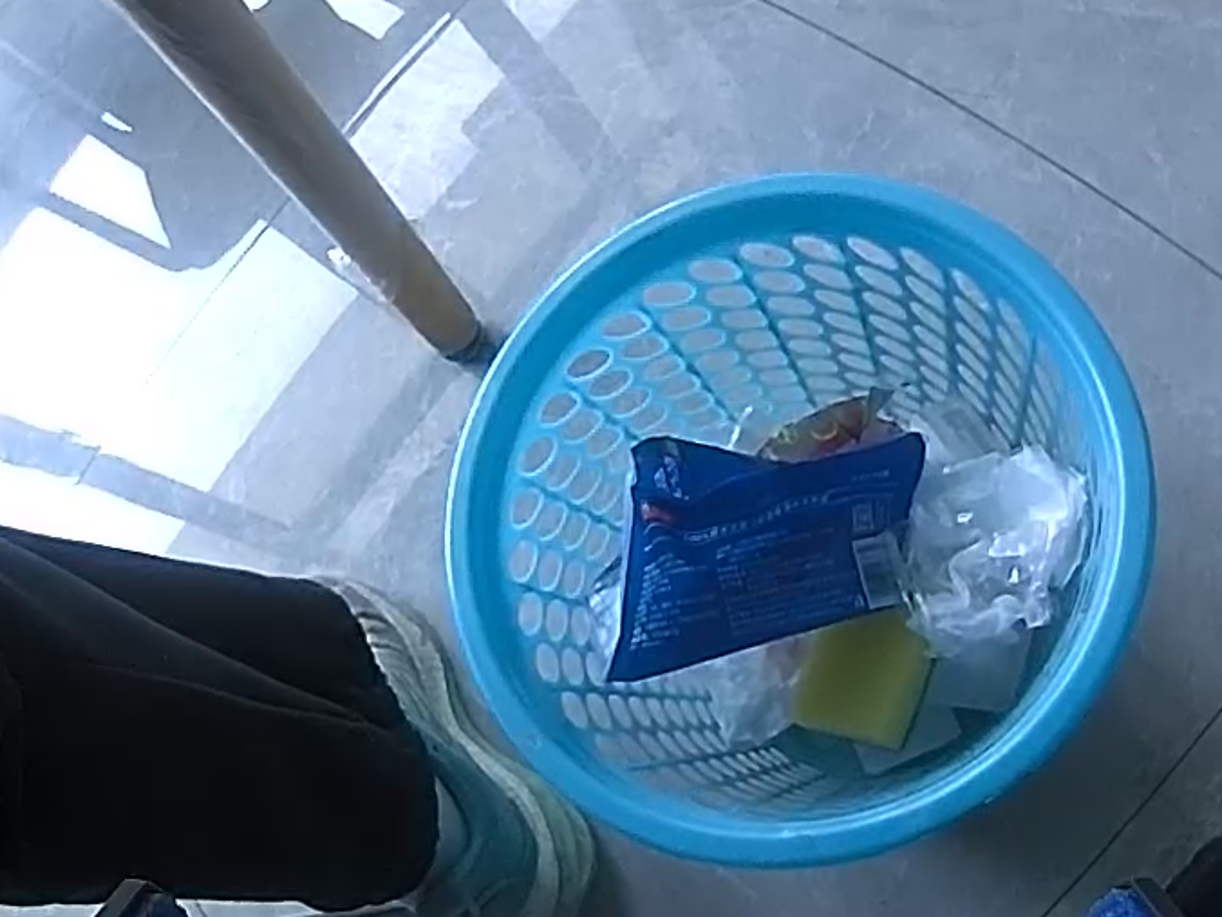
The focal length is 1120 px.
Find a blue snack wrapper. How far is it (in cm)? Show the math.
Pixel: (756, 556)
Edge pixels: (748, 452), (777, 640)
Apparent span = √((777 - 748)² + (640 - 452)²) = 190 px
Actual span ≈ 8.2 cm
Distance = focal length × actual span / apparent span = 1120 × 8.2 / 190 = 48.3 cm
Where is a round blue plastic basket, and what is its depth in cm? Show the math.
Pixel: (503, 456)
Edge pixels: (496, 716), (1099, 324)
Apparent span = √((1099 - 496)² + (716 - 324)²) = 719 px
Actual span ≈ 27.1 cm
Distance = focal length × actual span / apparent span = 1120 × 27.1 / 719 = 42.2 cm
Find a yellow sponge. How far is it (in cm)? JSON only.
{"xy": [859, 691], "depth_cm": 50.8}
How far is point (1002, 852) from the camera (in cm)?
58.7
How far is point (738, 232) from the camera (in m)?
0.45
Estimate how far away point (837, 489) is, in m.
0.49
